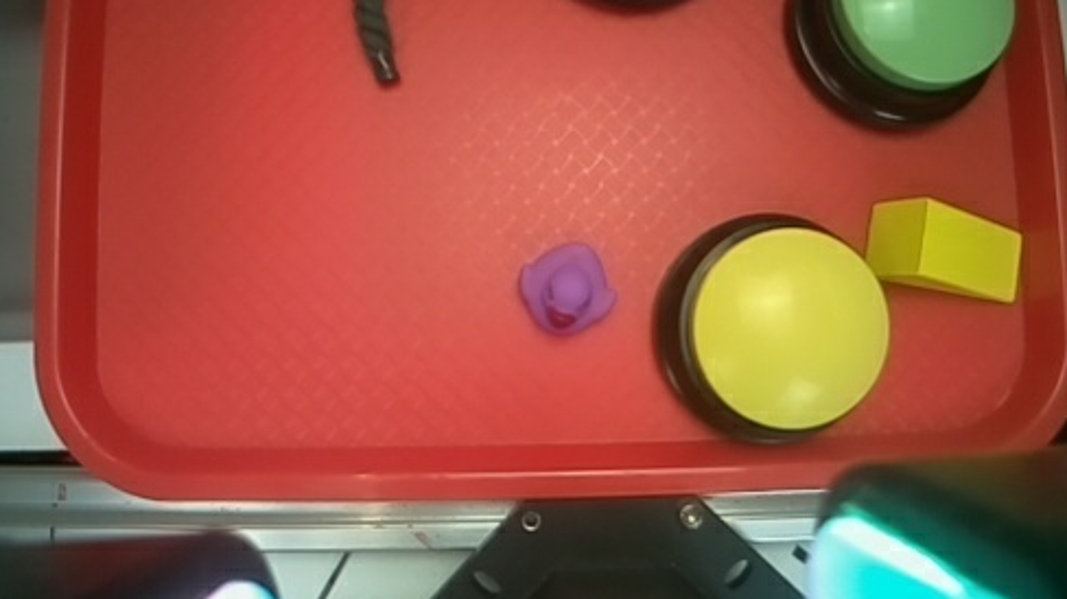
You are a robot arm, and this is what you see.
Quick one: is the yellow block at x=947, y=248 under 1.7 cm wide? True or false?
false
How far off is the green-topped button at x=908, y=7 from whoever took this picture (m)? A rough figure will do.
0.26 m
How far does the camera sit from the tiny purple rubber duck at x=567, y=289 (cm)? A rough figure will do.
25 cm
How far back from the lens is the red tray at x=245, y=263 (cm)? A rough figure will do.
28 cm
